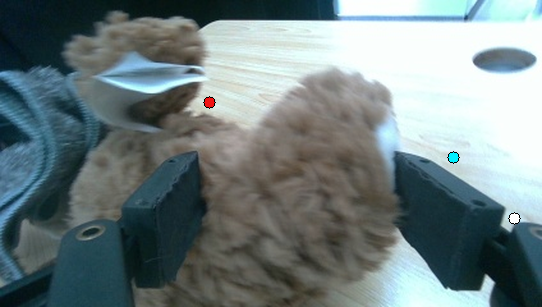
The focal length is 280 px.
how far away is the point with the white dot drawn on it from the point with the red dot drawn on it 12.9 in
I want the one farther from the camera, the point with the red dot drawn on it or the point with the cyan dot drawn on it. the point with the red dot drawn on it
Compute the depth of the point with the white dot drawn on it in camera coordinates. 6.8 in
